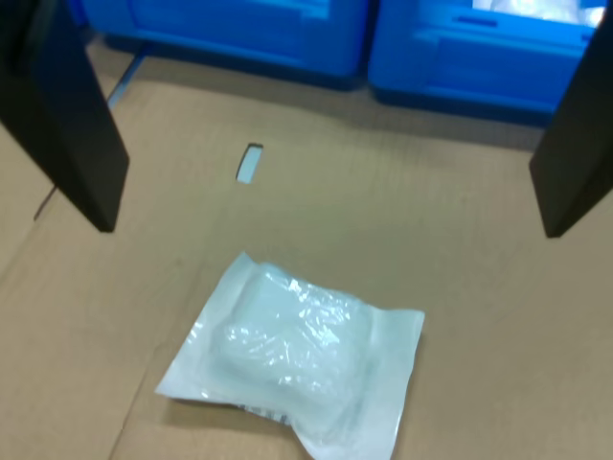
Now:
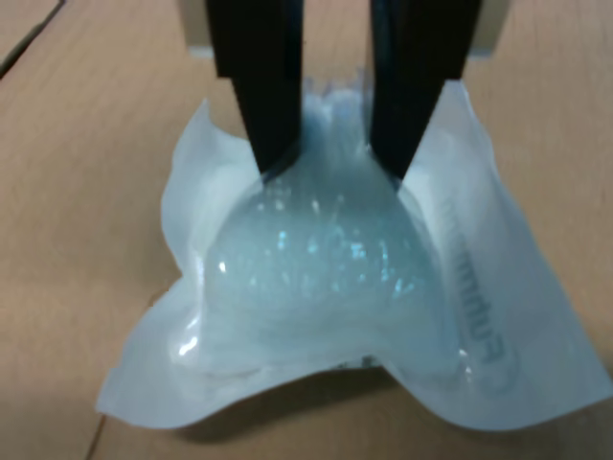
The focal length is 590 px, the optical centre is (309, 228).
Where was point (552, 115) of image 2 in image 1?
[393, 255]
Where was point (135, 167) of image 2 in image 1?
[146, 263]
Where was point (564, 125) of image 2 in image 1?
[398, 262]
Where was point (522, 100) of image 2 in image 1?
[379, 242]
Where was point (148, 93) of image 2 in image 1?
[156, 209]
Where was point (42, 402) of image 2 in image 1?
[95, 405]
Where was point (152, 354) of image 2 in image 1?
[159, 386]
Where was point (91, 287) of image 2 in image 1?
[120, 340]
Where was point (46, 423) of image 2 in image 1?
[97, 416]
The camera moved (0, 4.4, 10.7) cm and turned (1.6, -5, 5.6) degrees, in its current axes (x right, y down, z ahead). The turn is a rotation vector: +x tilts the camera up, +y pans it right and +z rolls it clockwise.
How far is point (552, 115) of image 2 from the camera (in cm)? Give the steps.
Same point in image 1: (393, 255)
Lens distortion: small
Corrected for the turn = (393, 255) rotated by (-1.6, 5, -5.6) degrees = (450, 261)
Shift in y = 261 - 115 = 146 px
Pixels from centre = 261 - 228 = 33 px
Depth = (focal length * move down - pixels from centre * move ahead) / shift = (590 * 4.4 - 33 * 10.7) / 146 = (2596 - 353.1) / 146 = 2242.9 / 146 = 15.4 cm
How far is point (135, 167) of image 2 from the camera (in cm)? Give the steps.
Same point in image 1: (146, 263)
Lens distortion: small
Corrected for the turn = (146, 263) rotated by (-1.6, 5, -5.6) degrees = (205, 292)
Shift in y = 292 - 167 = 125 px
Pixels from centre = 292 - 228 = 64 px
Depth = (focal length * move down - pixels from centre * move ahead) / shift = (590 * 4.4 - 64 * 10.7) / 125 = (2596 - 684.8) / 125 = 1911.2 / 125 = 15.3 cm
